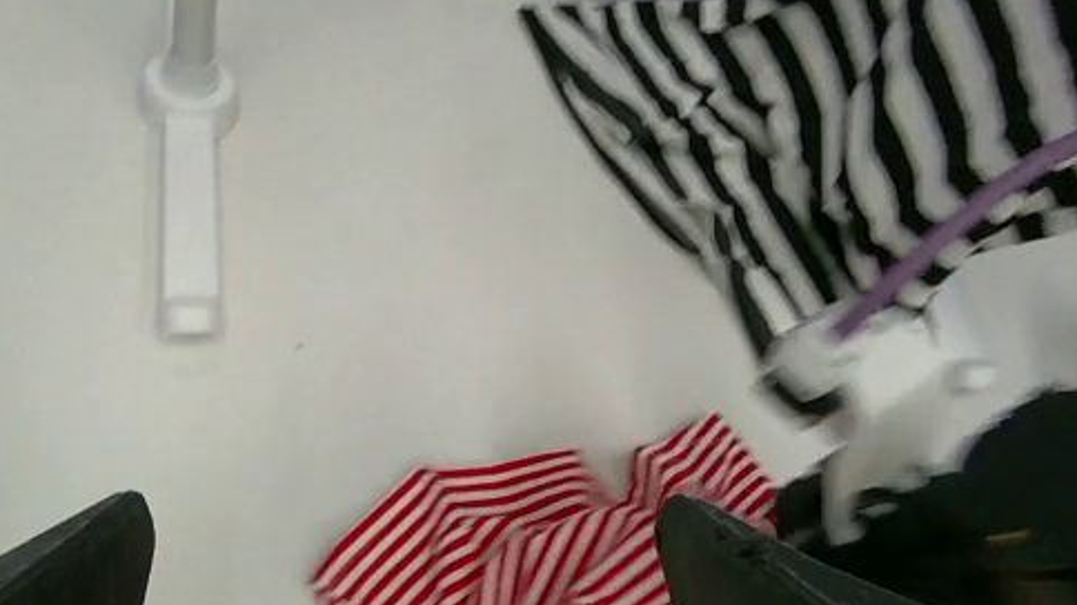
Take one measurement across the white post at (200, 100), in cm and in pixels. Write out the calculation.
Actual span: about 5.3 cm
Edges: (148, 103), (234, 99)
Span in the image = sqrt((234 - 148)^2 + (103 - 99)^2) = 86 px
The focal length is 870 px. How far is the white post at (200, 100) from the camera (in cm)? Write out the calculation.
Depth = focal length * actual span / span in the image = 870 * 5.3 / 86 = 53.6 cm
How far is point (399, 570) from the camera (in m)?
0.43
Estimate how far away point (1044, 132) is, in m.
0.43
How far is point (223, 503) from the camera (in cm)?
44.1
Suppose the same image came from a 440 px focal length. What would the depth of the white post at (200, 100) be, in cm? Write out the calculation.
Depth = focal length * actual span / span in the image = 440 * 5.3 / 86 = 27.1 cm
